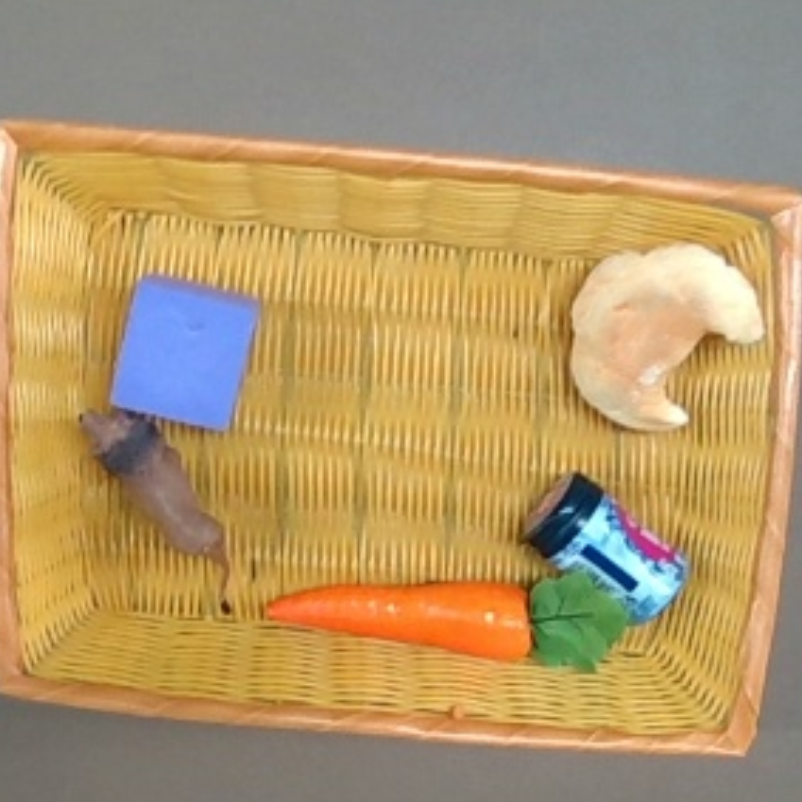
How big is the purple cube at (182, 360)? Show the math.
True span ≈ 6.4 cm
Opposite edges: (169, 417), (199, 287)
Span in the image = √((199 − 169)² + (417 − 287)²) = 133 px
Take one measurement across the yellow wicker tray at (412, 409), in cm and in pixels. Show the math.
True span ≈ 28.3 cm
Opposite edges: (356, 730), (404, 153)
Span in the image = √((404 − 356)² + (730 − 153)²) = 579 px
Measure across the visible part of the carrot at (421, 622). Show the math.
True span ≈ 13.5 cm
Opposite edges: (279, 622), (528, 622)
Span in the image = 528 − 279 = 249 px
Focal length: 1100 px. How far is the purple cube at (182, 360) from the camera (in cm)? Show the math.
Distance from the camera = focal length × true span / span in the image = 1100 × 6.4 / 133 = 52.9 cm
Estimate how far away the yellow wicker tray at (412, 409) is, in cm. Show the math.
Distance from the camera = focal length × true span / span in the image = 1100 × 28.3 / 579 = 53.8 cm
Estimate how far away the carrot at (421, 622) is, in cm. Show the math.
Distance from the camera = focal length × true span / span in the image = 1100 × 13.5 / 249 = 59.6 cm
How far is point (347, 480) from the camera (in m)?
0.60
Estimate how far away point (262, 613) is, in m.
0.61
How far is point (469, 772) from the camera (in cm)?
62.7
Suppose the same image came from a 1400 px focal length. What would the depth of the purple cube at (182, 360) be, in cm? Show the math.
Distance from the camera = focal length × true span / span in the image = 1400 × 6.4 / 133 = 67.4 cm
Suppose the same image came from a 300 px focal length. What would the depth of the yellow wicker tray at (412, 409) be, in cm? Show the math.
Distance from the camera = focal length × true span / span in the image = 300 × 28.3 / 579 = 14.7 cm
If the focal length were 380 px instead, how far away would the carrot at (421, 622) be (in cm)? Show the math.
Distance from the camera = focal length × true span / span in the image = 380 × 13.5 / 249 = 20.6 cm
